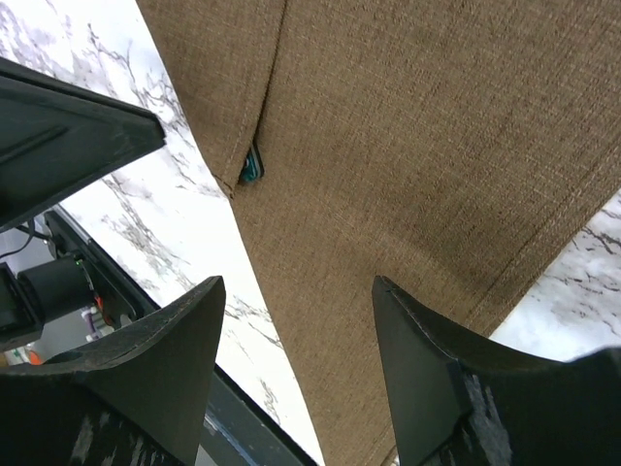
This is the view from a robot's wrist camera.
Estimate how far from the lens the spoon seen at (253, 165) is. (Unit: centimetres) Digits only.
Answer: 21.9
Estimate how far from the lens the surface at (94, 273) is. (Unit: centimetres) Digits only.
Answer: 42.4
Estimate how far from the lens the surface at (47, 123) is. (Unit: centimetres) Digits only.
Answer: 14.9
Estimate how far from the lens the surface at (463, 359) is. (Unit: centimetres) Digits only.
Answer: 7.0
